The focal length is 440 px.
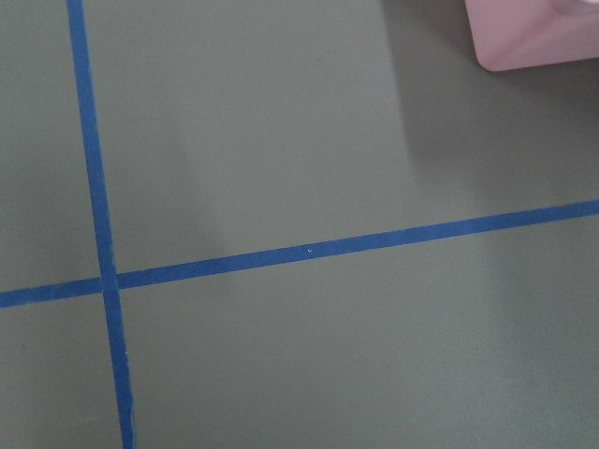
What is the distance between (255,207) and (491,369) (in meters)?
0.192

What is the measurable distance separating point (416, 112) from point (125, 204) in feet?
0.666

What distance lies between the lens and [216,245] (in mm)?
284

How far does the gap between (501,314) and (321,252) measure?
0.129m

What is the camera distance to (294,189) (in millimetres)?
290

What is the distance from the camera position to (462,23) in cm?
30.4

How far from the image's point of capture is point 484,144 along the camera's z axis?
0.984 feet

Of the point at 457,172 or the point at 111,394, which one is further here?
the point at 457,172

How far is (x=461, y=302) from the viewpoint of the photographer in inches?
11.52

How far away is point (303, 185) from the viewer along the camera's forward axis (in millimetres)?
290

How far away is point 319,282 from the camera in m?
0.287

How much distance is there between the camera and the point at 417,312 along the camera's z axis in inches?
11.43

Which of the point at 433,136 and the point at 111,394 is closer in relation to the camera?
the point at 111,394

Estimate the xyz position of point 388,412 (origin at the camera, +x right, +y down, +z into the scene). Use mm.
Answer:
(58, 121, 285)

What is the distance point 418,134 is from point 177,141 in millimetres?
162

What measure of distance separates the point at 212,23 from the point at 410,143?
15.6 cm

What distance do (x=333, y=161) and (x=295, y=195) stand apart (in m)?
0.035

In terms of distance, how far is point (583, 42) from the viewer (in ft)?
0.838

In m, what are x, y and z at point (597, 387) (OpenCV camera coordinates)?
(0.203, 0.110, 0.295)

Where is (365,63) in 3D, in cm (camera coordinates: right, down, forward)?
(4.5, -11.2, 29.8)
